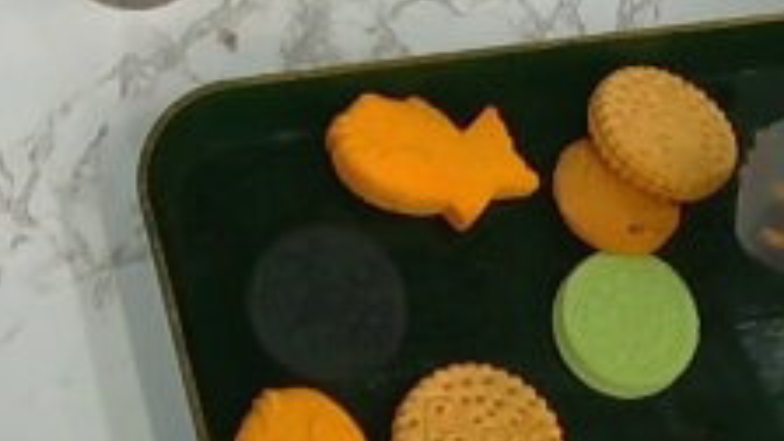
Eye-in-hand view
Q1. To set a cup down right next to the orange cookie near x=617, y=218, which side of the image should it go on, right or left?
(A) left (B) right
A1. (B) right

Q2. In the camera image, which way does the gripper travel when it goes straight from the round black cookie near x=330, y=306 over to the orange cookie near x=617, y=218: right or left?
(A) right (B) left
A2. (A) right

Q3. Which half of the picture would contain the part of the black tray near x=236, y=169, left or right, after a flip that keeps the top and bottom edges where they are?
(A) right (B) left
A3. (A) right

Q4. If you slide a sheet of paper down over the printed photo from its top edge, which of the round black cookie near x=330, y=306 or the orange cookie near x=617, y=218 gets hidden first?
(A) the orange cookie (B) the round black cookie
A4. (A) the orange cookie

